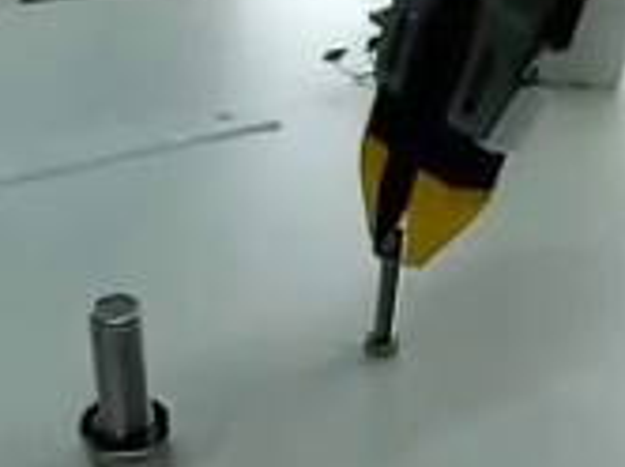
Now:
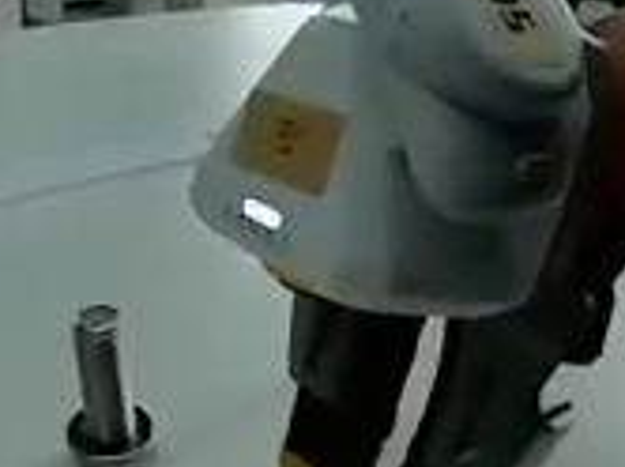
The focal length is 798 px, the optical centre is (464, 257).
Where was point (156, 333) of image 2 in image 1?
[170, 325]
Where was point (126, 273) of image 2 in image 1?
[139, 259]
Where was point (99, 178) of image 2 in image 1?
[107, 158]
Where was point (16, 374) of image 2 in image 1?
[25, 363]
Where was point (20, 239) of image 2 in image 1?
[26, 220]
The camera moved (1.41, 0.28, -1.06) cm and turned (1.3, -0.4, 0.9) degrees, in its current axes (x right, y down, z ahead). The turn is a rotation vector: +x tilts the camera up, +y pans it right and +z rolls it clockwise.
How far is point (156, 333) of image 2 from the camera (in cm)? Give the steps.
Match in image 1: (170, 325)
Lens distortion: too large to triangulate
Depth ≈ 36.8 cm
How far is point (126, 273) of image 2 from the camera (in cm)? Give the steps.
Match in image 1: (139, 259)
Lens distortion: too large to triangulate
Depth ≈ 41.6 cm
